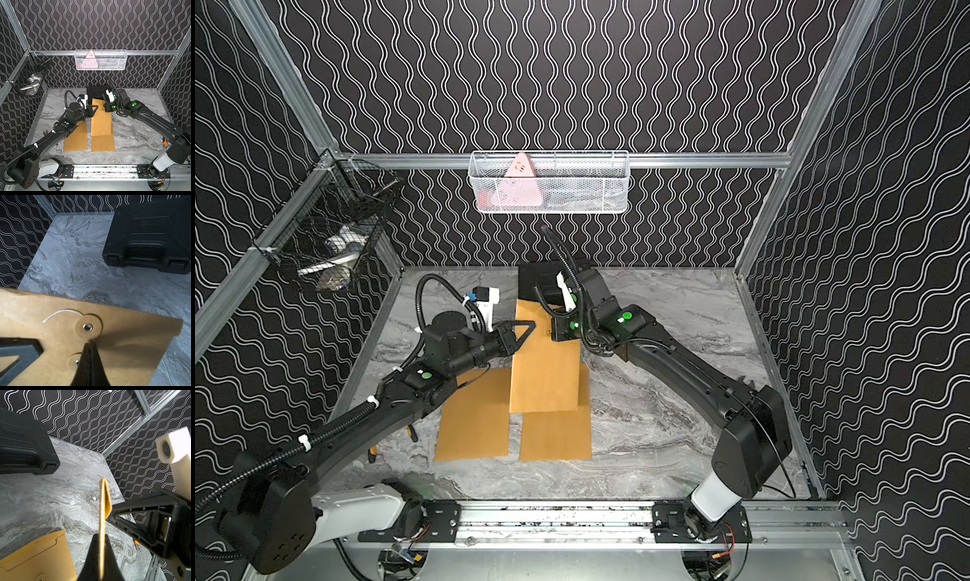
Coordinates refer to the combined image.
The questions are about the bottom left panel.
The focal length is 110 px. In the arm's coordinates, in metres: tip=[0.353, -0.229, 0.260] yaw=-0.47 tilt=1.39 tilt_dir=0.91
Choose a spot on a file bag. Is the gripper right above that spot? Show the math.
File bag: at (102, 509)
Spot straight below the gripper: (13, 577)
Offset right in the picture ~ -0.022 m (measured parallel to the ground, though from here the point appears right of the landing spot)
Offset up in the picture ~ 0.010 m
Picture right, in the arm's axes = (cos(yaw), sin(yaw)) = (cos(-0.47), sin(-0.47)) = (0.892, -0.453)
Picture up, in the arm's axes = (-sin(yaw), cos(yaw)) = (0.453, 0.892)
Move = offset right * picture right + offset up * picture up = -0.022 * (0.892, -0.453) + 0.010 * (0.453, 0.892) = (-0.015, 0.019) m
Goal = tip + move = (0.353, -0.229) + (-0.015, 0.019) = (0.338, -0.210) m
Length of the move = sqrt((-0.015)**2 + 0.019**2) = 0.024 m
Lined up (within 0.02 m)? 0.024 >= 0.02, so no
